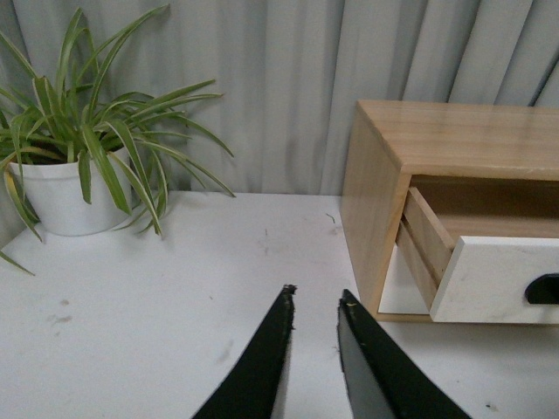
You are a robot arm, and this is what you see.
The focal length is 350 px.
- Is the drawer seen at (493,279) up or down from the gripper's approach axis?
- Move the gripper down.
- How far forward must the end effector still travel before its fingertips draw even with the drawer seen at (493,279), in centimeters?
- 11.9 centimeters along the approach axis.
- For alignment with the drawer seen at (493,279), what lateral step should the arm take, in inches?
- For the drawer seen at (493,279): 5.9 inches right.
